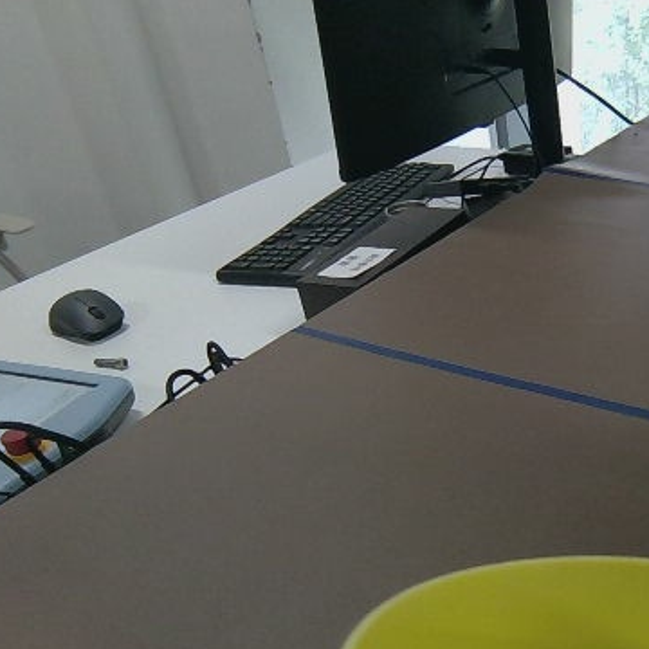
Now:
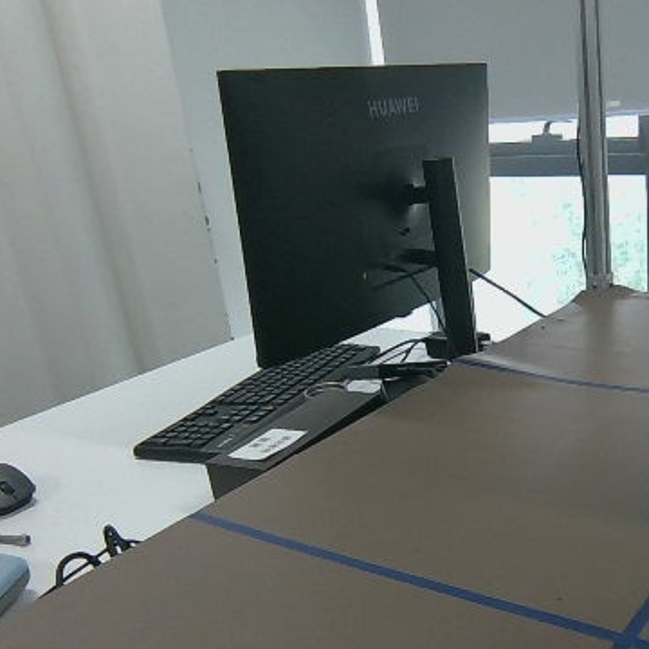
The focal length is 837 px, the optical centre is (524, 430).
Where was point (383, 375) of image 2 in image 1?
[465, 192]
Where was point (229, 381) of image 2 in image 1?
[302, 204]
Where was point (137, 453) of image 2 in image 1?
[220, 277]
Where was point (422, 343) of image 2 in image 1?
[499, 160]
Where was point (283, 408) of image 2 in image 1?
[364, 228]
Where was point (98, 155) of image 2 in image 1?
out of view
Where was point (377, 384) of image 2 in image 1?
[459, 202]
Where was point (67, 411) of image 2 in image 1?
[143, 239]
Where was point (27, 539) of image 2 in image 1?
[125, 363]
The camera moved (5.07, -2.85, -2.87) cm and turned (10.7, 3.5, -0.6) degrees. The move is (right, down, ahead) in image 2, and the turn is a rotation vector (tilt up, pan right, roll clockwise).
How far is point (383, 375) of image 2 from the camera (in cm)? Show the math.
Same point in image 1: (465, 192)
Lens distortion: small
With the camera's turn undone = (465, 192) rotated by (-10.7, -3.5, 0.6) degrees = (418, 353)
Shift in x = 418 - 383 = 35 px
Pixels from centre = 418 - 524 = -106 px
Depth = (focal length * move right - pixels from centre * move ahead) / shift = (837 * 5.07 - (-106) * (-2.87)) / 35 = (4243.59 - 304.22) / 35 = 3939.37 / 35 = 112.6 cm
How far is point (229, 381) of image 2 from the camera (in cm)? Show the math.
Same point in image 1: (302, 204)
Lens distortion: small
With the camera's turn undone = (302, 204) rotated by (-10.7, -3.5, 0.6) degrees = (256, 360)
Shift in x = 256 - 229 = 27 px
Pixels from centre = 256 - 524 = -268 px
Depth = (focal length * move right - pixels from centre * move ahead) / shift = (837 * 5.07 - (-268) * (-2.87)) / 27 = (4243.59 - 769.16) / 27 = 3474.43 / 27 = 128.7 cm
